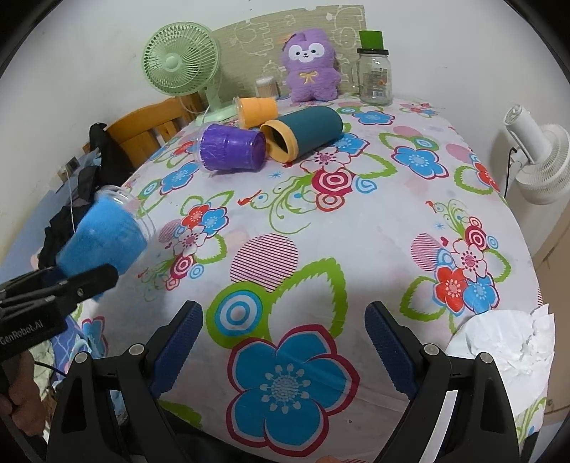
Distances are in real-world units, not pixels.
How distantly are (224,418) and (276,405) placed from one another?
3.8cm

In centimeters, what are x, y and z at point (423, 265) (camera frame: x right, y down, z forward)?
(11.1, 1.7, 14.8)

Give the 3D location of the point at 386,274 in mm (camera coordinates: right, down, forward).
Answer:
(78, 23, 152)

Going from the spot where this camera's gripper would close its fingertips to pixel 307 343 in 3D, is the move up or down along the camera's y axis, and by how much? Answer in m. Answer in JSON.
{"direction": "down", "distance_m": 0.029}

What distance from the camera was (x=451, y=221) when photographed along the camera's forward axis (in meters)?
0.166

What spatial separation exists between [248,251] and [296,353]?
0.099 metres

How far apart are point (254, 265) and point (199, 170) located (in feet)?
0.747

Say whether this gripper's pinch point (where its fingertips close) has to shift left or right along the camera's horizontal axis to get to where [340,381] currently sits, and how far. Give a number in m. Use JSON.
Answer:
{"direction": "right", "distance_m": 0.034}

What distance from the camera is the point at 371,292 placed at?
0.146m

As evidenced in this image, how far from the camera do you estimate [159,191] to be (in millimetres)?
317

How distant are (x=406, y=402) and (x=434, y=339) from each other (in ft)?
0.153

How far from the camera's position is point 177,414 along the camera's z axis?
110 millimetres

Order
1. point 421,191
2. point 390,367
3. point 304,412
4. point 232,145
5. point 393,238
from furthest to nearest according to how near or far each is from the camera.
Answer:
point 232,145 → point 421,191 → point 393,238 → point 304,412 → point 390,367

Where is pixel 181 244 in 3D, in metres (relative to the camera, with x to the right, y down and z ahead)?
(-0.110, 0.001, 0.220)

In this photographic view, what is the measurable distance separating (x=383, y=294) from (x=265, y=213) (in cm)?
13.7

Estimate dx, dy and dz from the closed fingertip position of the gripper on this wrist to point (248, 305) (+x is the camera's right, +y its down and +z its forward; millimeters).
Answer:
(-28, 10, 31)

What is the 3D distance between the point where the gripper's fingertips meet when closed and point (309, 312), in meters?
0.028

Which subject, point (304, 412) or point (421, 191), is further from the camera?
point (421, 191)

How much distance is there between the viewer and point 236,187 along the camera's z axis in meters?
0.265

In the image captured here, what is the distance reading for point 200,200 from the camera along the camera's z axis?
0.873 feet

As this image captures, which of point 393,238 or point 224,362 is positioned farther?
point 393,238

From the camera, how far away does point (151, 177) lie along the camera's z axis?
0.369 meters

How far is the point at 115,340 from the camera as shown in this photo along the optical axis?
0.511 feet

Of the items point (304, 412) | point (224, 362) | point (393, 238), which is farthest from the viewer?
point (393, 238)

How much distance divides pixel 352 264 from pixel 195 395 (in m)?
0.154

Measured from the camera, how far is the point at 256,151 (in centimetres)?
26.0

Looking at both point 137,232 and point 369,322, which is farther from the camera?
point 137,232
